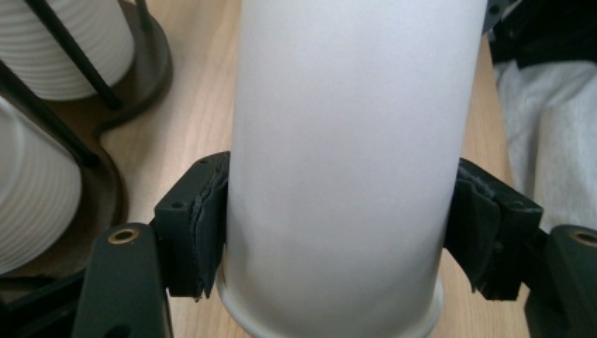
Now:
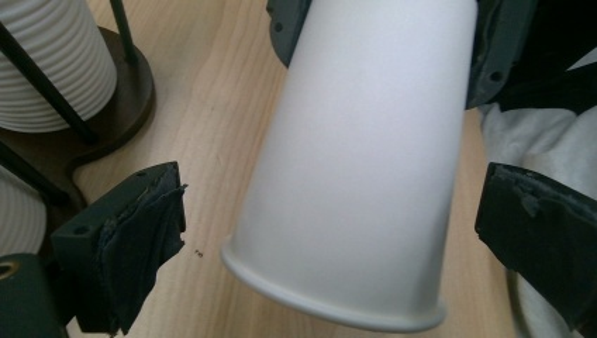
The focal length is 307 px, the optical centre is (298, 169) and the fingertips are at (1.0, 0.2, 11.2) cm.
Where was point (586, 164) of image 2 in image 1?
out of view
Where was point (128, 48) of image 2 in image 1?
[144, 17]
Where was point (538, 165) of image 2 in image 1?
[556, 115]
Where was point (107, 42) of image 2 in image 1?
[123, 12]
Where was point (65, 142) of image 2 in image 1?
[92, 108]
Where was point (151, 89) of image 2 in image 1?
[167, 56]
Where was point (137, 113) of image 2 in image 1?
[155, 78]
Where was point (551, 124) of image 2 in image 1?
[571, 78]
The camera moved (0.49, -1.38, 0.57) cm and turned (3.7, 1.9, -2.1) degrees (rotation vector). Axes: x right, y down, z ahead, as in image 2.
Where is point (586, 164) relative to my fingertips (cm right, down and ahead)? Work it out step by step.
Same point in image 1: out of view, so can't triangulate
Depth ≈ 23.5 cm
Right of the camera ≈ 22.3 cm
Down from the camera ≈ -0.4 cm
Offset = (right, down, depth) - fingertips = (22.3, -0.4, 23.5) - (1.0, 0.2, 11.2) = (21.3, -0.6, 12.3) cm
Would the fingertips close on that exact spot? no
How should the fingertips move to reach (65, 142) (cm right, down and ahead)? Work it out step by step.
Same point in image 1: (92, 108)
Lens distortion: small
Corrected for the turn = (92, 108) rotated by (-3.7, -1.9, 2.1) degrees = (81, 119)
Parallax in y = 119 - 142 = -23 px
Pixels from centre = 119 - 169 = -50 px
Depth = (focal length · move down - pixels from centre · move ahead) / parallax = (307 · (-1.38) - (-50) · 0.57) / (-23) = (-423.66 - (-28.5)) / (-23) = -395.16 / (-23) = 17.2 cm
Right of the camera = (x - centre x) · depth / focal length = (65 - 298) · 17.2 / 307 = -13.1 cm
Down from the camera = (y - centre y) · depth / focal length = (142 - 169) · 17.2 / 307 = -1.5 cm
Offset = (right, down, depth) - fingertips = (-13.1, -1.5, 17.2) - (1.0, 0.2, 11.2) = (-14.1, -1.7, 6.0) cm
Would the fingertips close on that exact spot? no
